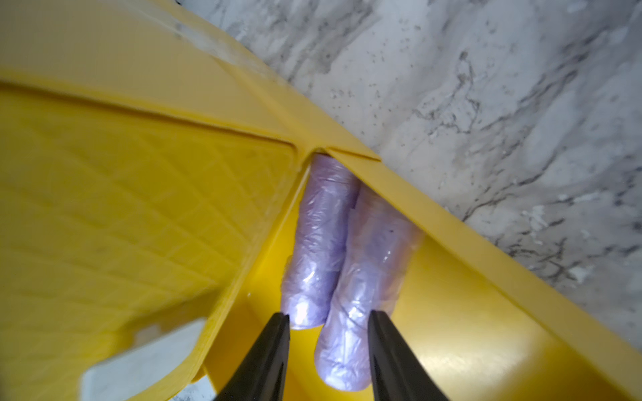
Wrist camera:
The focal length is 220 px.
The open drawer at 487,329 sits 0.115 metres from the camera.
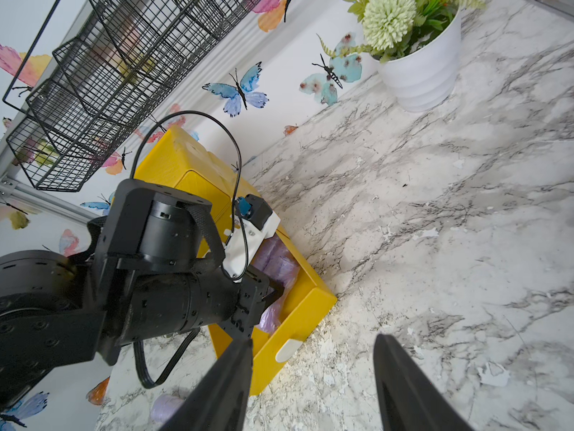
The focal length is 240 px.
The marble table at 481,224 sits 0.279 metres from the camera.
